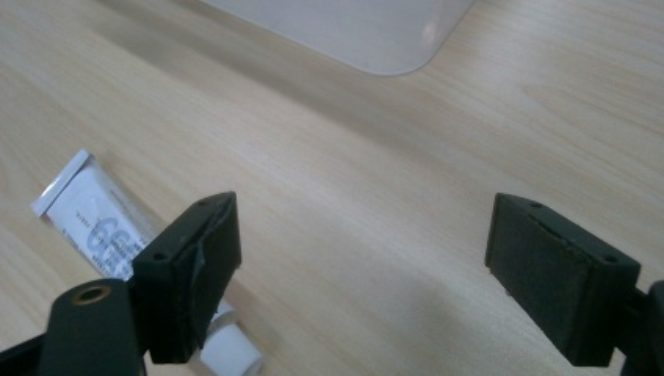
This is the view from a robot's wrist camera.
The distance between the lens and the spot at pixel (368, 138) is 166mm.
The distance between the lens and the box at (368, 30) is 198mm.
The distance between the lens and the white tube at (97, 224) is 139mm.
The distance between the lens and the spot at pixel (436, 61) is 187mm.
The distance between the lens and the spot at pixel (541, 359) is 118mm.
The distance between the lens and the spot at pixel (433, 323) is 126mm.
The estimated distance from the spot at pixel (436, 61) to the box at (368, 30) is 44mm.
